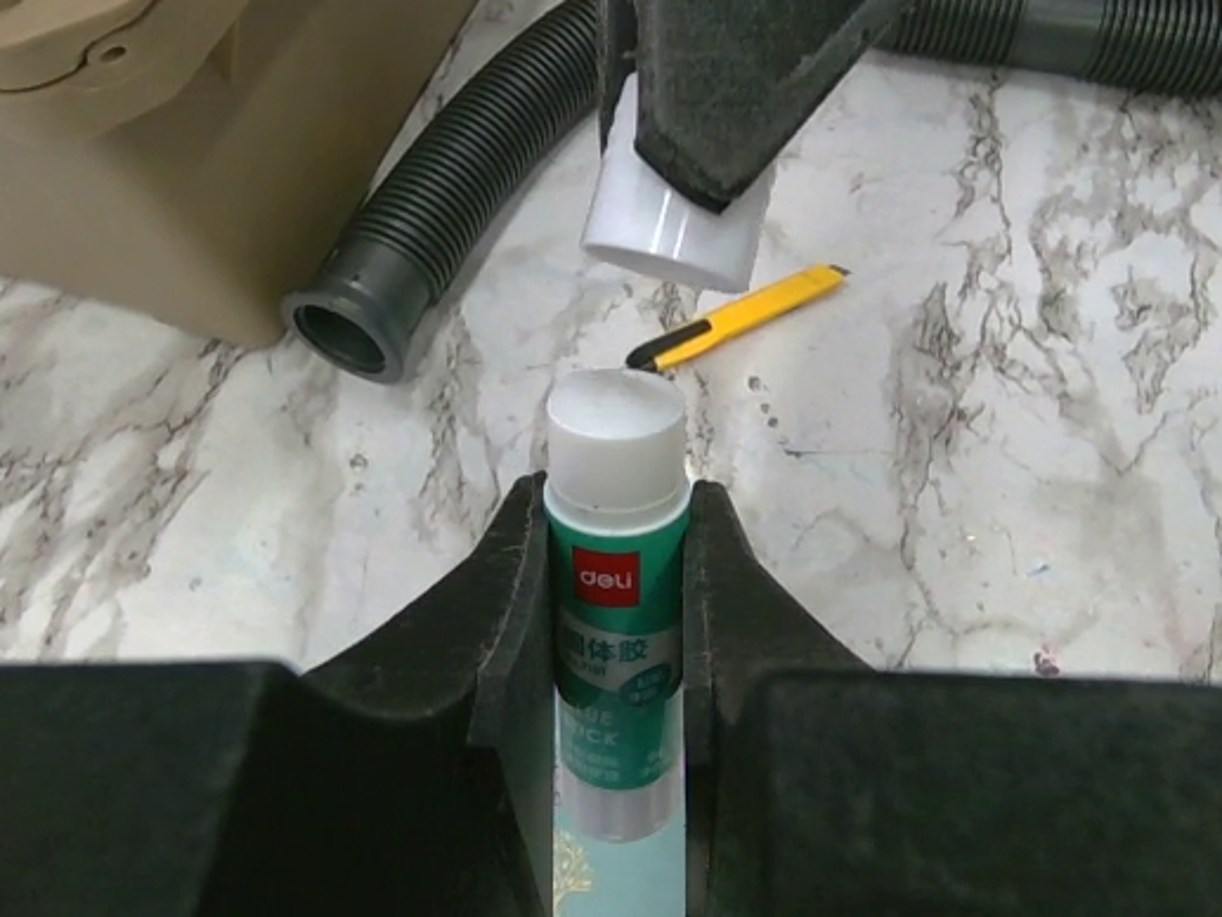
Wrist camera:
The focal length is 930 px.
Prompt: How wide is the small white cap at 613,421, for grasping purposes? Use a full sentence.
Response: The width of the small white cap at 613,421 is 0.017 m.

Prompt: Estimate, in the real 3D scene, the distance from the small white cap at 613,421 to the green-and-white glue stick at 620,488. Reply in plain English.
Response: Straight-line distance, the small white cap at 613,421 to the green-and-white glue stick at 620,488: 0.008 m.

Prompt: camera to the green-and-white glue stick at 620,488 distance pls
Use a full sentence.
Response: The camera depth at the green-and-white glue stick at 620,488 is 0.113 m.

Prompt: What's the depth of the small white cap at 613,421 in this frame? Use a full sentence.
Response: The depth of the small white cap at 613,421 is 0.112 m.

